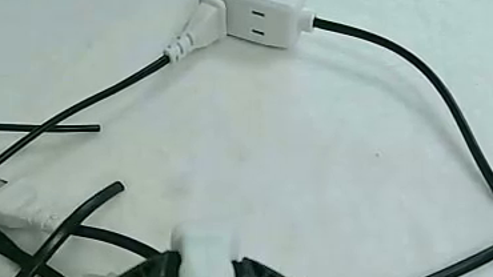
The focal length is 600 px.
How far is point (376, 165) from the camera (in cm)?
26.5
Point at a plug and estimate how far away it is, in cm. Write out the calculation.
Pixel: (271, 19)
Edge pixels: (223, 5), (313, 21)
Size in the image = √((313 − 223)² + (21 − 5)²) = 91 px
Actual size ≈ 4.3 cm
Distance from the camera = focal length × actual size / size in the image = 600 × 4.3 / 91 = 28.4 cm
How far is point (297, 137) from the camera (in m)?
0.28
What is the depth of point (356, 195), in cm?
25.8
